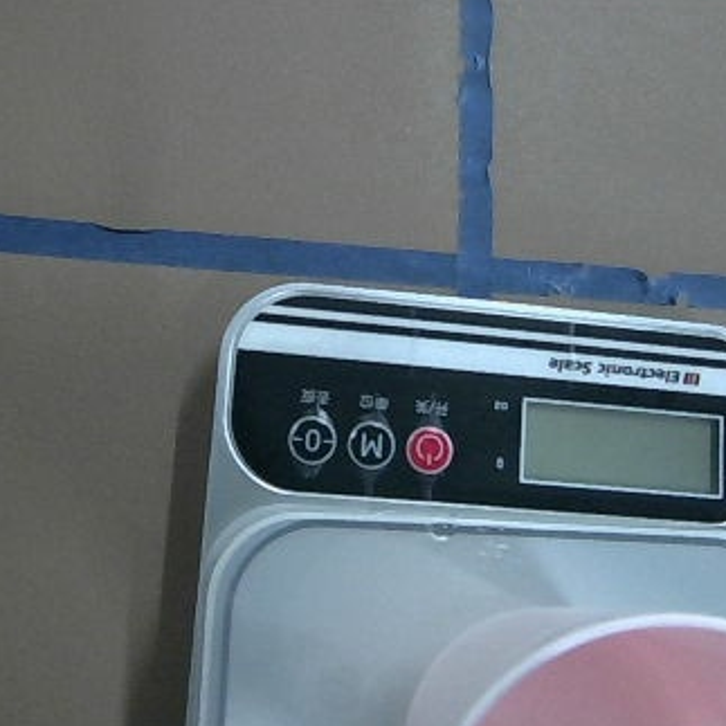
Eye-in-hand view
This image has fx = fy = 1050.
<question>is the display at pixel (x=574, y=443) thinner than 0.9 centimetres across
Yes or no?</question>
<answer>No</answer>
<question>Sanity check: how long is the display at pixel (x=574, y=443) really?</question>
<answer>~5 centimetres</answer>
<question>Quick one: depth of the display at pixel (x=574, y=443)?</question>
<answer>~27 centimetres</answer>
